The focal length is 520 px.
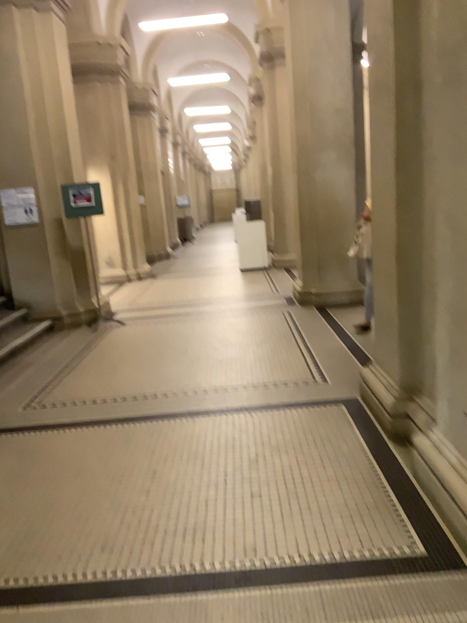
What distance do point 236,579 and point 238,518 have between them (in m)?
0.40

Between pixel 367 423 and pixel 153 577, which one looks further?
pixel 367 423

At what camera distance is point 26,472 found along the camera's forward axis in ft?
9.99

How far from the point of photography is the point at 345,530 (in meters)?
2.26

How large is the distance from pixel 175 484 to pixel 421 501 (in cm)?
123

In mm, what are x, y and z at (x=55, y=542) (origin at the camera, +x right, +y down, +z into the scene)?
(-806, 1051, 2348)

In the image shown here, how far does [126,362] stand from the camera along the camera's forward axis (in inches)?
196

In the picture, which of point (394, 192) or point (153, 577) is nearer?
point (153, 577)

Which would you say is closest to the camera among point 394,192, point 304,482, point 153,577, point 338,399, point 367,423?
point 153,577

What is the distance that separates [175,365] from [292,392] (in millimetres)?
1313

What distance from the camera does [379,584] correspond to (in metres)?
1.95

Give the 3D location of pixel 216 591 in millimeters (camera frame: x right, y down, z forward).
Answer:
(-68, 1067, 1971)

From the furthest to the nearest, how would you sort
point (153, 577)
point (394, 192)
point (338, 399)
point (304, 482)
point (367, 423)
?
point (338, 399), point (367, 423), point (394, 192), point (304, 482), point (153, 577)

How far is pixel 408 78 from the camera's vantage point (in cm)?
270

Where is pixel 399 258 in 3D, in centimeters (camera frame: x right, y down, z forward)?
(94, -29, 296)

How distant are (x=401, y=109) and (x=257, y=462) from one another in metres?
2.09

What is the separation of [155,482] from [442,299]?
5.69ft

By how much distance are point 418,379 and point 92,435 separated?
6.90 ft

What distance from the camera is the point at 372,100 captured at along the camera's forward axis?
3.12 metres

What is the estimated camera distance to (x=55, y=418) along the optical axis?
3.81 meters

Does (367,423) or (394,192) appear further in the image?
(367,423)

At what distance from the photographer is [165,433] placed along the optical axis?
3418 mm

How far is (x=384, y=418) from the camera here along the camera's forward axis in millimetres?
3246
